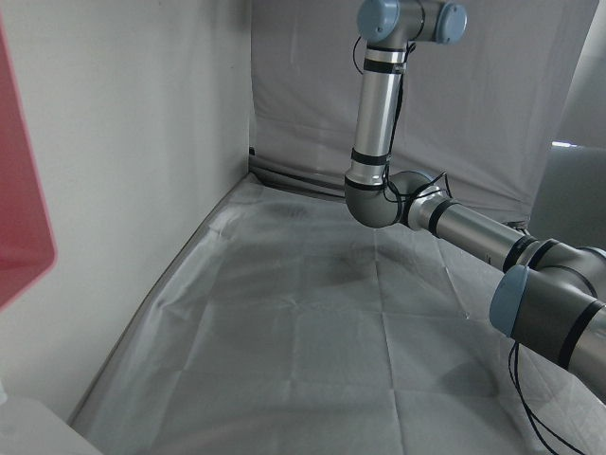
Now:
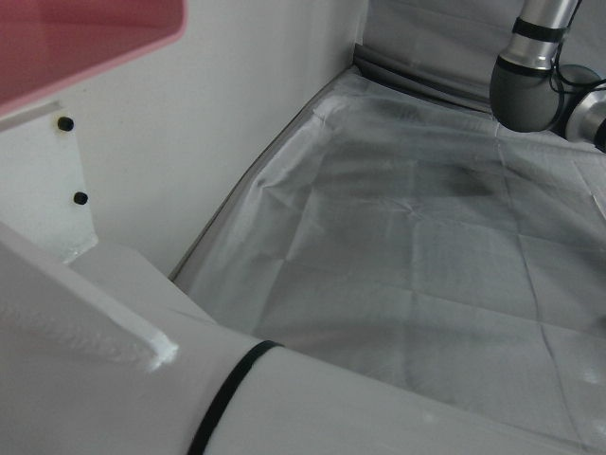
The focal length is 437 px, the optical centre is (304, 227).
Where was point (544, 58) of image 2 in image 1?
[377, 176]
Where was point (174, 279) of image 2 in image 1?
[82, 407]
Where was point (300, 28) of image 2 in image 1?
[182, 173]
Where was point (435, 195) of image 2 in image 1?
[315, 287]
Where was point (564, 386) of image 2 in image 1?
[409, 441]
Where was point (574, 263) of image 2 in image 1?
[426, 331]
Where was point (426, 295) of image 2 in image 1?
[302, 381]
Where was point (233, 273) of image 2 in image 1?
[137, 390]
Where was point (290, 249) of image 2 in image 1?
[188, 359]
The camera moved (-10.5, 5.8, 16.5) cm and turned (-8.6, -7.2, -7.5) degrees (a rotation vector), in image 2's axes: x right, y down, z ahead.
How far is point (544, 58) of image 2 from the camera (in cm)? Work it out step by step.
In image 1: (377, 176)
Lens distortion: small
Corrected for the turn = (377, 176) rotated by (8.6, 7.2, 7.5) degrees = (449, 120)
Shift in x = 449 - 544 = -95 px
Pixels from centre = 449 - 304 = 145 px
Depth = (focal length * move right - pixels from centre * move ahead) / shift = (437 * (-10.5) - 145 * 16.5) / (-95) = (-4588.5 - 2392.5) / (-95) = -6981 / (-95) = 73.5 cm
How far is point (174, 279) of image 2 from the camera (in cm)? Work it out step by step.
In image 1: (82, 407)
Lens distortion: small
Corrected for the turn = (82, 407) rotated by (8.6, 7.2, 7.5) degrees = (140, 303)
Shift in x = 140 - 174 = -34 px
Pixels from centre = 140 - 304 = -164 px
Depth = (focal length * move right - pixels from centre * move ahead) / shift = (437 * (-10.5) - (-164) * 16.5) / (-34) = (-4588.5 - (-2706)) / (-34) = -1882.5 / (-34) = 55.4 cm
